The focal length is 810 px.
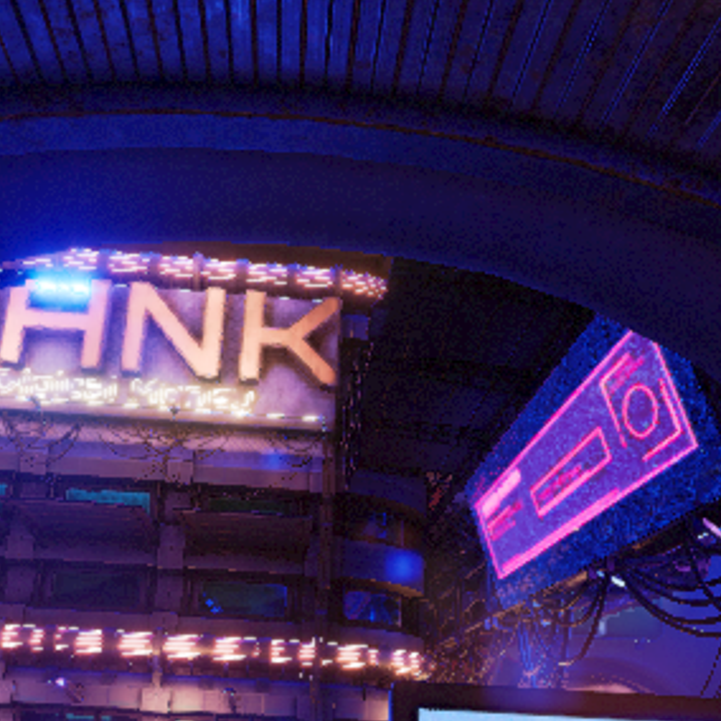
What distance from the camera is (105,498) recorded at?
2794cm

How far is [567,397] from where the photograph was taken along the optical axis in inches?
730

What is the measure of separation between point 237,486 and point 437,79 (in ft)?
74.9

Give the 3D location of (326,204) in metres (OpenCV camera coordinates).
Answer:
(-0.38, -1.55, 8.97)

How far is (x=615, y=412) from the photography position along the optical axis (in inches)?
651

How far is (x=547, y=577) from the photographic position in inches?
846

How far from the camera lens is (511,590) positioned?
24.5 metres

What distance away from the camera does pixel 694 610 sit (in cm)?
4947

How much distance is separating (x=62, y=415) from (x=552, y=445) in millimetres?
16833

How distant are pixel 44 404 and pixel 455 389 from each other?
14.3 metres

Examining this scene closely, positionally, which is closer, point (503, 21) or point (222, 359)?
point (503, 21)

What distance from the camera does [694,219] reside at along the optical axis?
691 cm

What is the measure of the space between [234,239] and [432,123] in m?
3.45

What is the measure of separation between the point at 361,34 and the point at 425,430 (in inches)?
762

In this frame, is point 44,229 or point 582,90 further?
point 44,229

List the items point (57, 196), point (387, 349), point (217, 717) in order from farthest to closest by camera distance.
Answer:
point (217, 717), point (387, 349), point (57, 196)

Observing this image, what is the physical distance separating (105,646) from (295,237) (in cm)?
1944

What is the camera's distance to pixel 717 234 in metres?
6.96

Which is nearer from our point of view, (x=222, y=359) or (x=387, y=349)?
(x=387, y=349)

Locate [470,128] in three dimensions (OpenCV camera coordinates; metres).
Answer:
(0.84, -1.73, 6.80)

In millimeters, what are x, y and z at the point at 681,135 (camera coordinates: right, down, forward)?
(2403, -1608, 6634)

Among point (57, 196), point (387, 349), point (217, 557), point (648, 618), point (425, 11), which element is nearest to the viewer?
point (425, 11)

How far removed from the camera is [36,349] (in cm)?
2826
